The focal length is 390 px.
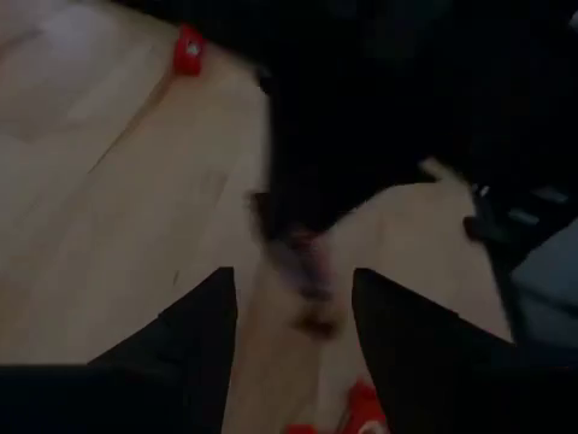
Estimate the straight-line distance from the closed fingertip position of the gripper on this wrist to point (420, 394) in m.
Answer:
0.045

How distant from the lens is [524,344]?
29.9 cm

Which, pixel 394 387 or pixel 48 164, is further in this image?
pixel 48 164

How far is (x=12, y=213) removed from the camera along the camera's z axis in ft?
0.738

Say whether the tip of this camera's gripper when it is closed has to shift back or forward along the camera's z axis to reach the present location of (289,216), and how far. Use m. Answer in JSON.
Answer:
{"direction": "forward", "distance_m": 0.082}

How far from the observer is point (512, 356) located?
0.208 ft

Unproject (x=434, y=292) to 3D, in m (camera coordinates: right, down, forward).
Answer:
(0.110, 0.057, 0.304)

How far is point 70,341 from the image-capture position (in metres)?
0.190

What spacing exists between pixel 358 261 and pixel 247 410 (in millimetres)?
141

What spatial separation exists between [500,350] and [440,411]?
1.4 centimetres

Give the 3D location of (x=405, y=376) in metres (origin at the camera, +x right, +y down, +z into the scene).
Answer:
(0.022, 0.031, 0.077)

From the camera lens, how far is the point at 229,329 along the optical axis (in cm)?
9.2

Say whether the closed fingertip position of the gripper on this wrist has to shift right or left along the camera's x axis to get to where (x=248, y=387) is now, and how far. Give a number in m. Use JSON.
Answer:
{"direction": "left", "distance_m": 0.025}

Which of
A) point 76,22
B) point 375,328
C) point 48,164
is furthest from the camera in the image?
point 76,22

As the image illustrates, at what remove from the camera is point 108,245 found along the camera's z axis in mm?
234

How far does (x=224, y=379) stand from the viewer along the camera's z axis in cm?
9.0

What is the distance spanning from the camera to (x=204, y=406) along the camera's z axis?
0.235ft

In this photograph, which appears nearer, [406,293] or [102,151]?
[406,293]

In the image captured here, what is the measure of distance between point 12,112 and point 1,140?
1.30 inches

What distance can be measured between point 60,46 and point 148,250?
0.249m

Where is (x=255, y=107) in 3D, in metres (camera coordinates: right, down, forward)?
(-0.034, -0.110, 0.392)

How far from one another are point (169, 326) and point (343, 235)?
0.251m

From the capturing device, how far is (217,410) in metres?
0.084

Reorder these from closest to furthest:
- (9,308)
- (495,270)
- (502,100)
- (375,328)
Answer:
(375,328) → (502,100) → (9,308) → (495,270)

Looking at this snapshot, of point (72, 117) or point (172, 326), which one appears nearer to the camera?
point (172, 326)

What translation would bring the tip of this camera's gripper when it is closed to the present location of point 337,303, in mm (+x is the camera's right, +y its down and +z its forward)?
(30, 38, 156)

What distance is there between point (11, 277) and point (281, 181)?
156mm
